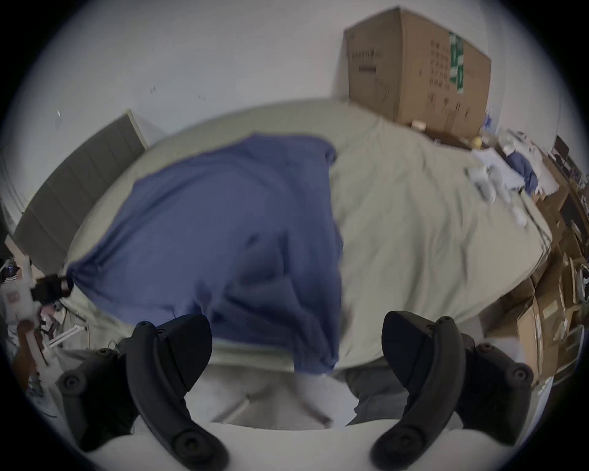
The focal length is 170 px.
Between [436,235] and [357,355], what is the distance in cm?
19.2

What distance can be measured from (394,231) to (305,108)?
0.738 metres

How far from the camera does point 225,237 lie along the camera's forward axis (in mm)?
231

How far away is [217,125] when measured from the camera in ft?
2.241

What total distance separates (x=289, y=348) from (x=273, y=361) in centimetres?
2.1

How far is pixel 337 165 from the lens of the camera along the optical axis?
314 millimetres

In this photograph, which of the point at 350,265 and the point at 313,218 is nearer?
the point at 350,265

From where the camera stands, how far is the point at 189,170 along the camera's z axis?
1.252 ft

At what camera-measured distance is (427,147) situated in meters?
0.359

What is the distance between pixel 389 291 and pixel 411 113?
670 millimetres

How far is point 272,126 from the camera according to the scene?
1.705 ft

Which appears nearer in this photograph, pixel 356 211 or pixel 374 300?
pixel 374 300

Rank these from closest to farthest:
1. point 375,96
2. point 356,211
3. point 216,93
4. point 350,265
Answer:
point 350,265
point 356,211
point 375,96
point 216,93

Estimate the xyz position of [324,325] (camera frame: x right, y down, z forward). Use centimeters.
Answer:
(2.7, 8.0, 14.3)

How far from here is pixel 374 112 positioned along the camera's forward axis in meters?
0.587

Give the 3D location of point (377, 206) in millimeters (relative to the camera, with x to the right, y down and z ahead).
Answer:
(124, -44, 239)

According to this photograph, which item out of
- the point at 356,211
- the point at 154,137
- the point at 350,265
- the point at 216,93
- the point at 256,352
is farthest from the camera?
the point at 154,137

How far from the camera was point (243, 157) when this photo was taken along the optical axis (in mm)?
356

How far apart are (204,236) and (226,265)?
0.233 feet

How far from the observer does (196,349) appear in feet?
0.221

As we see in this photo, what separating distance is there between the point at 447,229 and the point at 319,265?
211 mm

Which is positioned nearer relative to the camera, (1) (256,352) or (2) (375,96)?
(1) (256,352)

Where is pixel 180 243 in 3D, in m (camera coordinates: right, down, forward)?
(-0.176, 0.012, 0.233)
